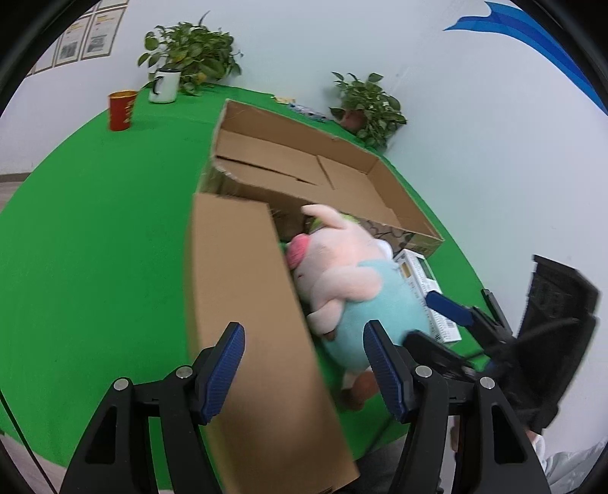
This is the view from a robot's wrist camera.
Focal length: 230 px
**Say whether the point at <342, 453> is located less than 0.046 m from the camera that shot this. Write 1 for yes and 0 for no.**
0

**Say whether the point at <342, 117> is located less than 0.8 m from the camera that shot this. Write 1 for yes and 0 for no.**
0

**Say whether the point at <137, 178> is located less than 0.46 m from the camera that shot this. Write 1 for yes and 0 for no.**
1

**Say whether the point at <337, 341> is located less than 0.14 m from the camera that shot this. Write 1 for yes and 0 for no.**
0

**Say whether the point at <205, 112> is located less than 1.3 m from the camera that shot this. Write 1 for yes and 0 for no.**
1

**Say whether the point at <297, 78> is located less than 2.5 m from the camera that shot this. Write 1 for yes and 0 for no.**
1

